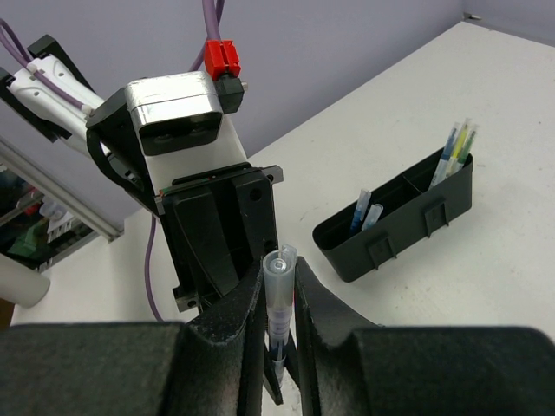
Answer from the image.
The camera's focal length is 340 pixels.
Which one is less deep in the scene, point x=525, y=251 or point x=107, y=248? Point x=525, y=251 is the nearer one.
In the actual world, point x=117, y=227 is how far from point x=407, y=14? About 0.872 m, straight-line.
which one is more distant point x=226, y=153 or point x=24, y=140 Point x=24, y=140 is further away.
How much distance separates the camera from point x=223, y=137? Looks like 0.195 m.
In this picture, how far from the camera is point x=117, y=227? Approximately 0.845 m.
